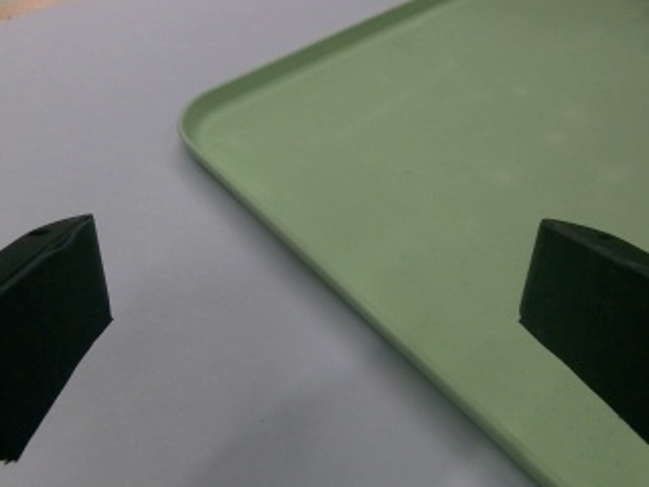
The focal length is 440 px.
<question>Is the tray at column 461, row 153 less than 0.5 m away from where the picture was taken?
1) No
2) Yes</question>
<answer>2)</answer>
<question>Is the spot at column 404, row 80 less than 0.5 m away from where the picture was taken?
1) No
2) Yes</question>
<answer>2)</answer>
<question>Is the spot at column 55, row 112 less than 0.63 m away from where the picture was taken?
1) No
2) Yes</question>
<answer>2)</answer>
